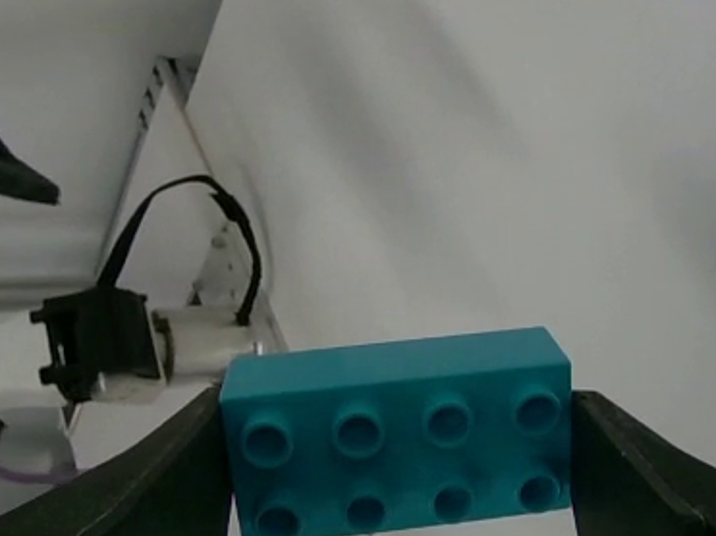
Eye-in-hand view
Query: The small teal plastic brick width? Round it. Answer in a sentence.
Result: The width of the small teal plastic brick is 3 cm.
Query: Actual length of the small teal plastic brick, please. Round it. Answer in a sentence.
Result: The longest side of the small teal plastic brick is approximately 6 cm.
